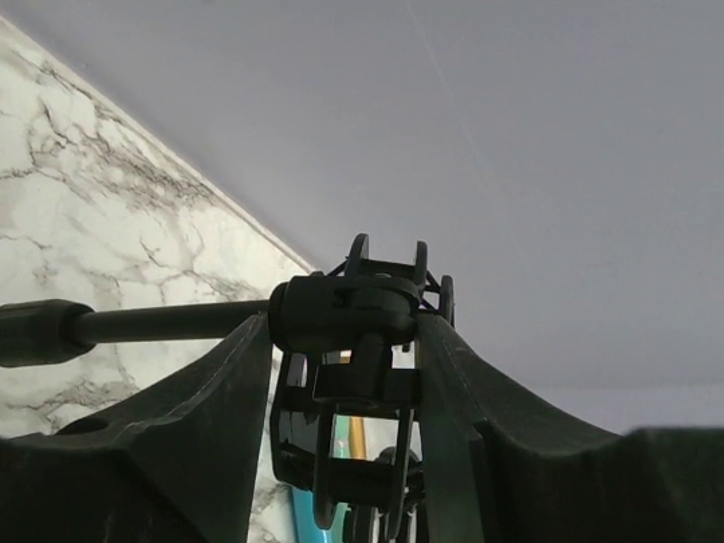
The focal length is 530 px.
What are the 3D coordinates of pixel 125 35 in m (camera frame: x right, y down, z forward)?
(-0.159, -0.159, 0.350)

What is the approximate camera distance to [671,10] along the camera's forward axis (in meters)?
0.296

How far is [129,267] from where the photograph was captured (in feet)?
1.297

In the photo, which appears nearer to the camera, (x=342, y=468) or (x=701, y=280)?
(x=342, y=468)

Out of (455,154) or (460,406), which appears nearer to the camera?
(460,406)

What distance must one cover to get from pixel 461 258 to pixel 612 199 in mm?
177

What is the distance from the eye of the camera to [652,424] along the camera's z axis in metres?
0.972

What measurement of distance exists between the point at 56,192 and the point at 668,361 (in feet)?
2.929

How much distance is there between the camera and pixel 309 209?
0.530 m

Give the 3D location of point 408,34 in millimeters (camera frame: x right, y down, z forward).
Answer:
(30, -152, 332)

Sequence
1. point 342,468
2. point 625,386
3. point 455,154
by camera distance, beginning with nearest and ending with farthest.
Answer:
point 342,468
point 455,154
point 625,386

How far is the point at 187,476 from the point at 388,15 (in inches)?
12.20

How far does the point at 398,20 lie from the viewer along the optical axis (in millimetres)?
323

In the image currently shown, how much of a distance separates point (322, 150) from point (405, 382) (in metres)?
0.339

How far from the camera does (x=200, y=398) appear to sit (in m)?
0.087

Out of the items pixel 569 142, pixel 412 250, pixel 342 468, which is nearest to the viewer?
pixel 342 468

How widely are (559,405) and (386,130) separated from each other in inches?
32.84

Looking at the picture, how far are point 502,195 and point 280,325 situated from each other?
1.239 feet

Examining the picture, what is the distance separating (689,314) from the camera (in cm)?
67.9

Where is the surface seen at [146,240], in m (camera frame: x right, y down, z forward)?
(-0.169, -0.024, 0.413)

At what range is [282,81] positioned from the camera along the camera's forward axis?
376 mm

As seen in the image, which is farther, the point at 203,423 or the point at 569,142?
the point at 569,142

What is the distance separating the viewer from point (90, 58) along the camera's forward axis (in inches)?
14.55
